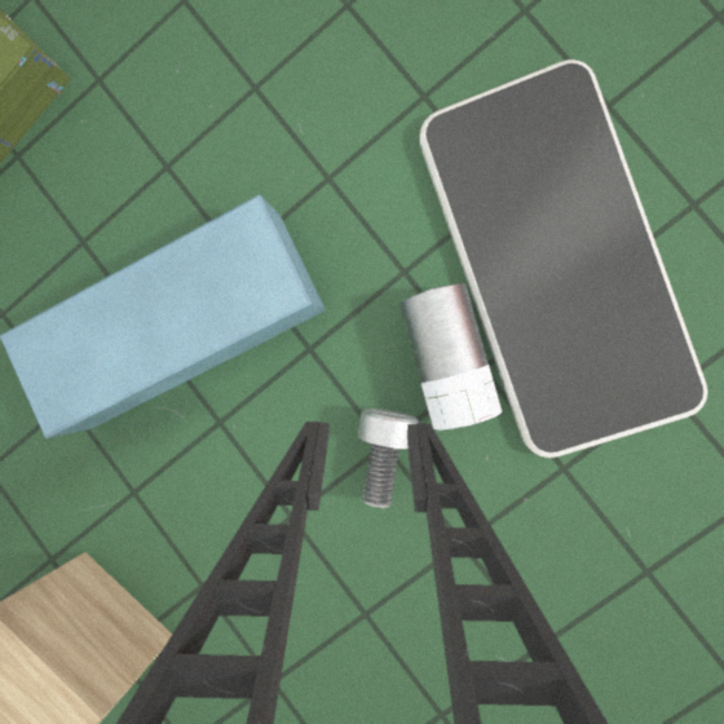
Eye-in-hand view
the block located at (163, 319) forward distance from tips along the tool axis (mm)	64
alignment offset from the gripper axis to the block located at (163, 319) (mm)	left by 77, up by 4
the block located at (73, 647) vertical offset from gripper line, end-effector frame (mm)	down by 101
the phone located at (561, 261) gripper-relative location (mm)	right by 73, up by 23, forward by 79
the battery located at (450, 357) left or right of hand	right
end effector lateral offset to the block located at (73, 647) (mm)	left by 107
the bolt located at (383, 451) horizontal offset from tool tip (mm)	right by 6
